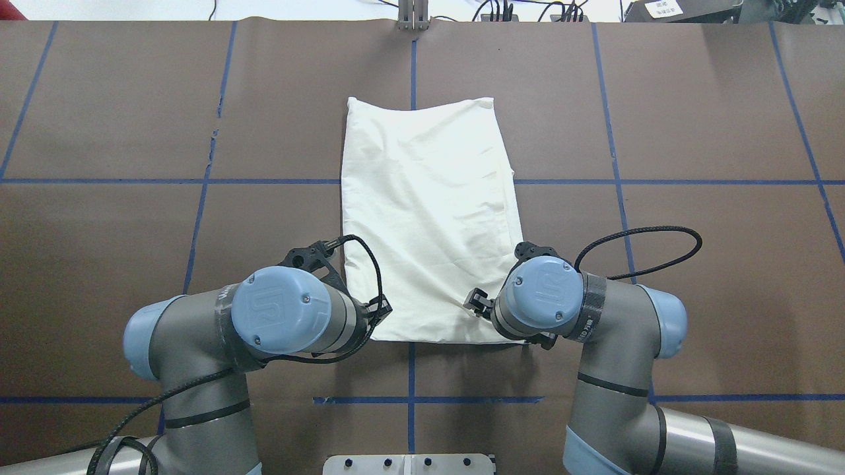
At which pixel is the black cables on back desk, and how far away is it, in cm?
(497, 8), 113.8 cm
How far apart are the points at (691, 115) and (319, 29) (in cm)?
82.0
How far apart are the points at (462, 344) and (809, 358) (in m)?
0.596
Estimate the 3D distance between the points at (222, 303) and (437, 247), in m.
0.472
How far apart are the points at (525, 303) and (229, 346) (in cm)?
29.3
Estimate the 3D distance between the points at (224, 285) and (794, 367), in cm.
99.7
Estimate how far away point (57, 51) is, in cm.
100.0
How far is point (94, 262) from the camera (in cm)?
82.9
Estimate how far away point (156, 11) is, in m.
1.186
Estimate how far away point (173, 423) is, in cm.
41.4
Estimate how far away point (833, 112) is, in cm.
97.2
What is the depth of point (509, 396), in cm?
76.2
